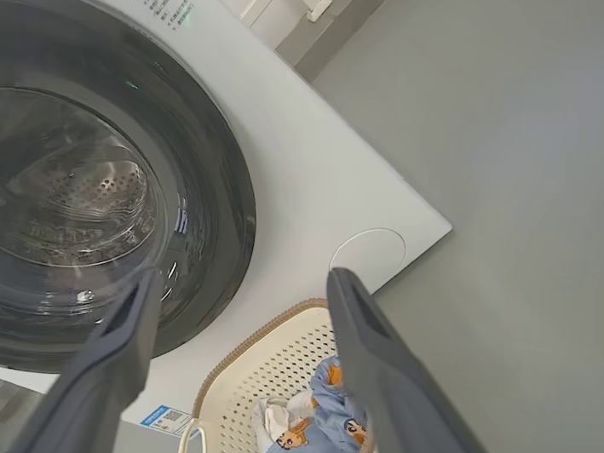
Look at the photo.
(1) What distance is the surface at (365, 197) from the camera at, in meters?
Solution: 0.524 meters
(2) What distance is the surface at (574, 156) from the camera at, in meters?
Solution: 0.557 meters
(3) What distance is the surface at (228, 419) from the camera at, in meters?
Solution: 0.600 meters
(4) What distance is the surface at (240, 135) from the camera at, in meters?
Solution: 0.432 meters
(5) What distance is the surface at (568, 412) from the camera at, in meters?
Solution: 0.428 meters
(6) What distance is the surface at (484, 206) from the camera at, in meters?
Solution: 0.604 meters
